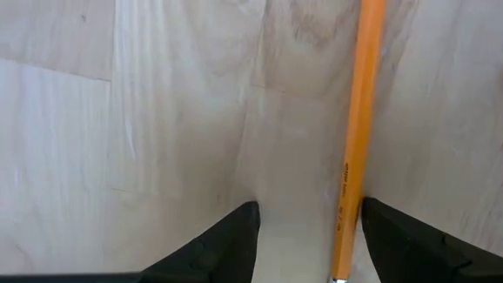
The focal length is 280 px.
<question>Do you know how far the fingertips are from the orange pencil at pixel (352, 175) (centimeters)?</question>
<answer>2.7</answer>
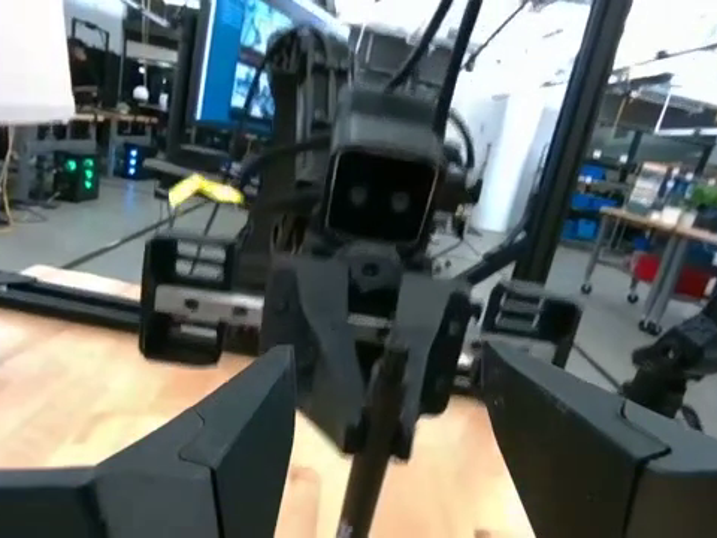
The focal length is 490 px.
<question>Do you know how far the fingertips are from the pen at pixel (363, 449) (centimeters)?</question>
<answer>3.4</answer>
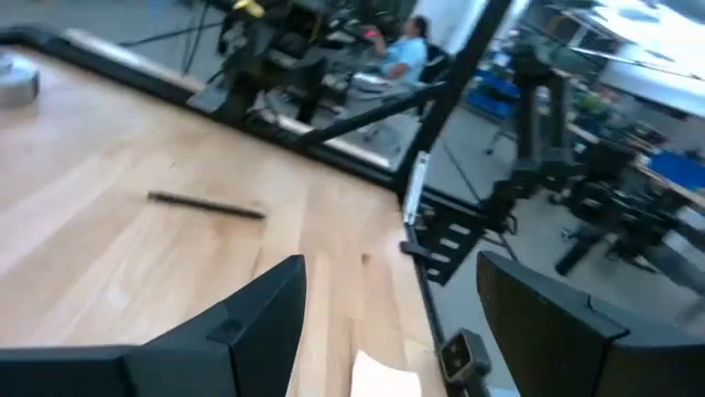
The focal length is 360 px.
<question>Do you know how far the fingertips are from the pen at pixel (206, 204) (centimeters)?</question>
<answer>40.8</answer>
